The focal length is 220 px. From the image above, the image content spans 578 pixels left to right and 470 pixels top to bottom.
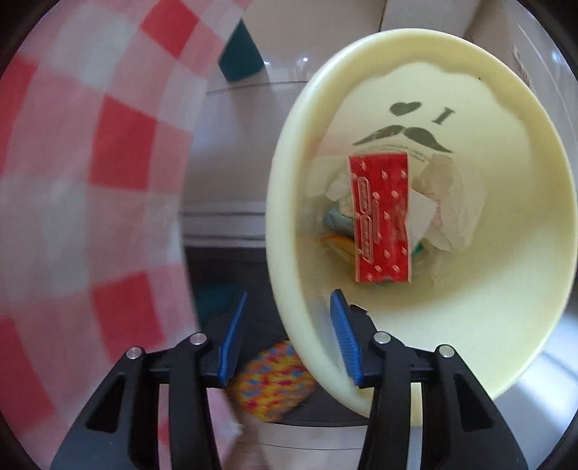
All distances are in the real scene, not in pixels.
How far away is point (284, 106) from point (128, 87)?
0.920 ft

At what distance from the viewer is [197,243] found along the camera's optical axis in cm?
35.6

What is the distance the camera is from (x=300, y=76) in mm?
307

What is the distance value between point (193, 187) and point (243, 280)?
178mm

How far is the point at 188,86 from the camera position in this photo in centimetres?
13.6

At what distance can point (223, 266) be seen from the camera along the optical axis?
35.1 centimetres

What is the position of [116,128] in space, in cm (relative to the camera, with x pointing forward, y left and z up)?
(8.6, 10.0, 6.5)

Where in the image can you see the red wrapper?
(381,221)

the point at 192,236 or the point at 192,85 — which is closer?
the point at 192,85

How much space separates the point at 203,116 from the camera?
33.2cm

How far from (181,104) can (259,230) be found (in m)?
0.224

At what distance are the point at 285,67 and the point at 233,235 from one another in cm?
31.7

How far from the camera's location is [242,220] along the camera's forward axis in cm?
33.9

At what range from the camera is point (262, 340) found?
1.161 ft

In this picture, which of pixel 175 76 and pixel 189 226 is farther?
pixel 189 226

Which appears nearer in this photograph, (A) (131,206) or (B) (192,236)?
(A) (131,206)

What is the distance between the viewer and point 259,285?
0.342 m

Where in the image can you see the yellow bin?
(506, 253)

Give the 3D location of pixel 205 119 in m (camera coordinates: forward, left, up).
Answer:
(0.332, 0.149, 0.219)
